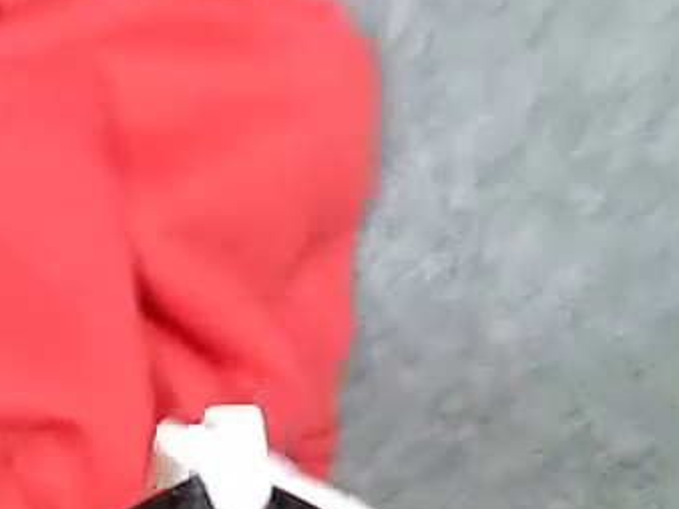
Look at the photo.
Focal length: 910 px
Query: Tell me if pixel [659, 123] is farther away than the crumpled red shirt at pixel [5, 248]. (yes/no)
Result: yes
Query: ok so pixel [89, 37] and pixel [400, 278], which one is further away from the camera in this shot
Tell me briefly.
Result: Farther: pixel [400, 278]
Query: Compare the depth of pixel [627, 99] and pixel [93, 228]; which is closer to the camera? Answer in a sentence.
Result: Pixel [93, 228] is in front.
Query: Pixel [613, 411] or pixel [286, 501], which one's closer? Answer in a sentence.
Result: Pixel [286, 501] sits closer.
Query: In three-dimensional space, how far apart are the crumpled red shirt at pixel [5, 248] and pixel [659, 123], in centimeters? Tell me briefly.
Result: Somewhere around 17.8 centimeters.
